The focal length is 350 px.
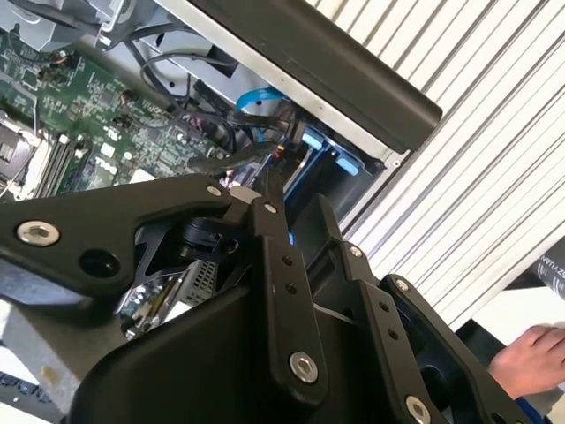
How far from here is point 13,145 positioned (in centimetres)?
38.6

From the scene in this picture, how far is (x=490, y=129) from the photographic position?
1.200 feet

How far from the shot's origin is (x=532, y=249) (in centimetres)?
41.9

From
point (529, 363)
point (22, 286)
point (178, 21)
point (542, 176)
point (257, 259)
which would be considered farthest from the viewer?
point (529, 363)

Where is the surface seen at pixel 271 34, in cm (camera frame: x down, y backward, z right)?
(-10.2, -20.2, -0.6)

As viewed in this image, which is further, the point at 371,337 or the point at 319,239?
the point at 319,239

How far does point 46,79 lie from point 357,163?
33.6 cm

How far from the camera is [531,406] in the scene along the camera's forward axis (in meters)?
0.789

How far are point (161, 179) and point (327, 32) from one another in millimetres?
153

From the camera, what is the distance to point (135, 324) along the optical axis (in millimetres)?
441

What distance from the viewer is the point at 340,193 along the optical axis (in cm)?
28.9

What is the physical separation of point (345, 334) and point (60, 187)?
1.291ft

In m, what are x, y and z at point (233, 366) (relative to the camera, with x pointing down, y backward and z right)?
(0.031, -0.068, -0.009)

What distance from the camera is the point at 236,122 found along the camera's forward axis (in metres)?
0.201

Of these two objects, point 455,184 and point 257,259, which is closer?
point 257,259

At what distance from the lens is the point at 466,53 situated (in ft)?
1.107

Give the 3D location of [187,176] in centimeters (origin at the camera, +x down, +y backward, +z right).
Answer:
(-1.1, -10.8, -2.9)

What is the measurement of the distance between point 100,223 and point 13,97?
0.400m

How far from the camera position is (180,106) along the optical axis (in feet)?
1.175

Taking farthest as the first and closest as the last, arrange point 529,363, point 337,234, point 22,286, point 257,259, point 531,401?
point 531,401 > point 529,363 > point 337,234 > point 257,259 > point 22,286

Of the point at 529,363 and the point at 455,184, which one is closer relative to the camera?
the point at 455,184

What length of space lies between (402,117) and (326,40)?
0.065 m

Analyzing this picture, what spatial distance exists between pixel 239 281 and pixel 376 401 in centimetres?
4.6
